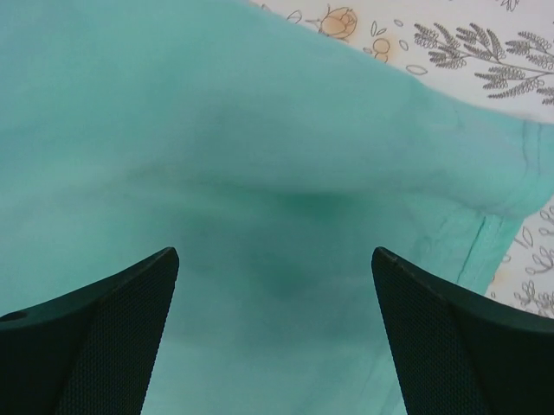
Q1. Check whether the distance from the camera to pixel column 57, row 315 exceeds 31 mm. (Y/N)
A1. Y.

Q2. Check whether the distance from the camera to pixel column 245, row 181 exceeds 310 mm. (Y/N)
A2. N.

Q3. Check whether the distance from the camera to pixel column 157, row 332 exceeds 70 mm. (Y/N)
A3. Y.

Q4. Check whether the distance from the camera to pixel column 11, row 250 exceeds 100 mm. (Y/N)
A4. Y.

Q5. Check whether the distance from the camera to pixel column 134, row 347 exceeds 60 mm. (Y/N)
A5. Y.

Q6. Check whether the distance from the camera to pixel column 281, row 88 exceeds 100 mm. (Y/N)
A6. Y.

